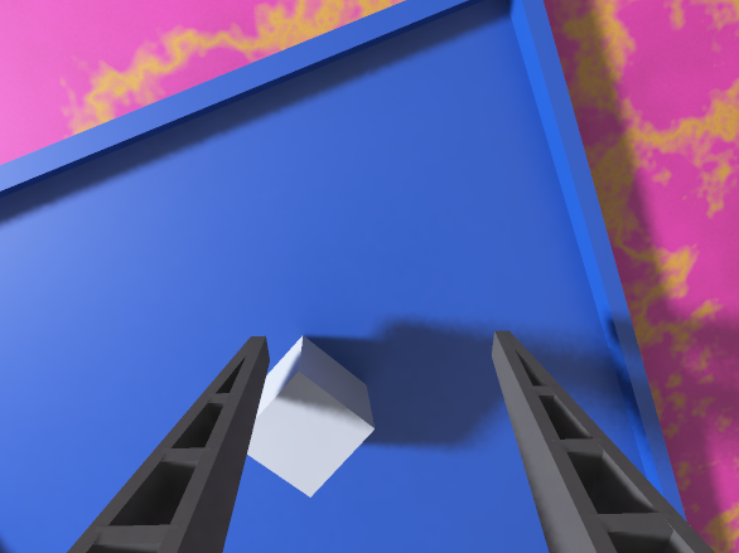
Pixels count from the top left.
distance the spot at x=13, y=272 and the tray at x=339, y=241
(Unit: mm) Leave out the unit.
102
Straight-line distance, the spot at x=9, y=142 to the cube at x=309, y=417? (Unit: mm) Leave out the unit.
122
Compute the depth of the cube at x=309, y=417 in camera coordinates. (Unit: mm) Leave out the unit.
140
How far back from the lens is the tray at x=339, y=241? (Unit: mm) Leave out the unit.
158
